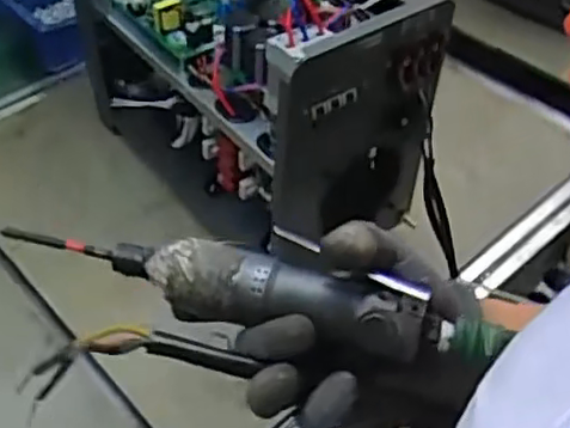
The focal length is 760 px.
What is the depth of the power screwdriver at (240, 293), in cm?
43.0
